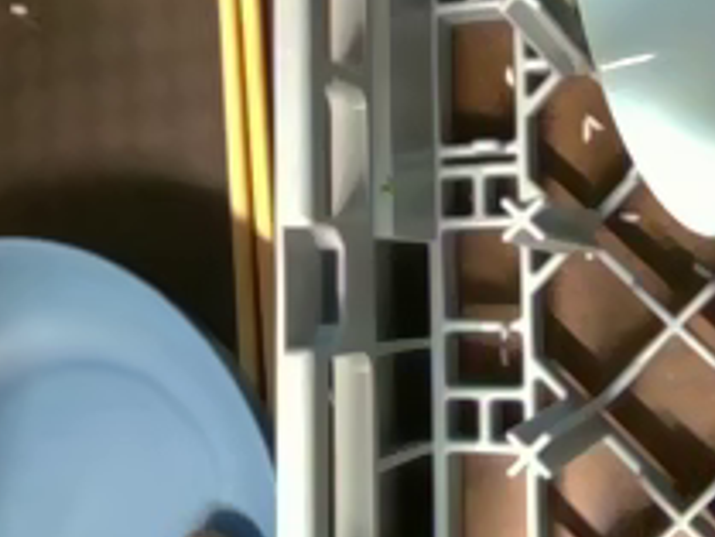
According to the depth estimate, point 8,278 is 14.7 inches from the camera.
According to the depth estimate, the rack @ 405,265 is 13.4 inches from the camera.
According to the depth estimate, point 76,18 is 15.8 inches from the camera.
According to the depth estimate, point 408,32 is 12.8 inches from the camera.
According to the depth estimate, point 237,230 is 14.7 inches from the camera.
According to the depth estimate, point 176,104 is 15.2 inches from the camera.
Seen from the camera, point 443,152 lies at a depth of 13.4 inches.
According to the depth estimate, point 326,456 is 10.7 inches from the camera.
